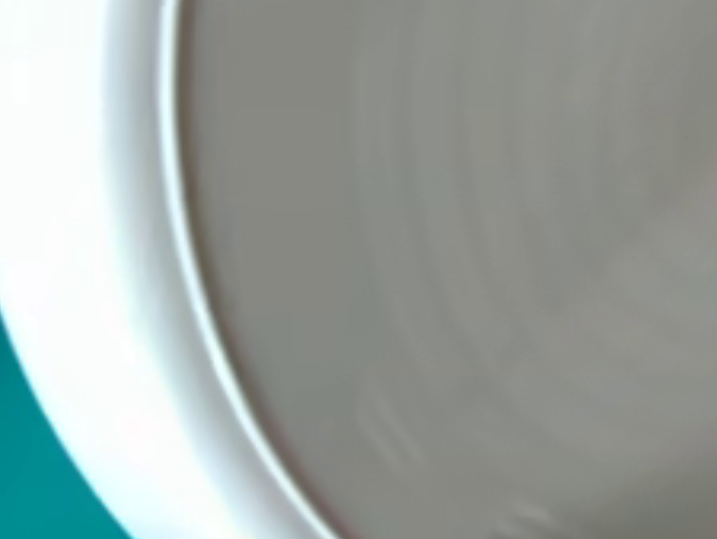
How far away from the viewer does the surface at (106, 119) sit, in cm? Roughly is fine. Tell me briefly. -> The camera is 10 centimetres from the surface at (106, 119).
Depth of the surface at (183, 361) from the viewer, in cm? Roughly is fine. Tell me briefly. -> It's 11 centimetres away.
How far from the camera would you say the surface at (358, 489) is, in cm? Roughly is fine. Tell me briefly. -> The camera is 12 centimetres from the surface at (358, 489).
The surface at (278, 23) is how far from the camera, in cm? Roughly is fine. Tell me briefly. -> The surface at (278, 23) sits about 10 centimetres away.
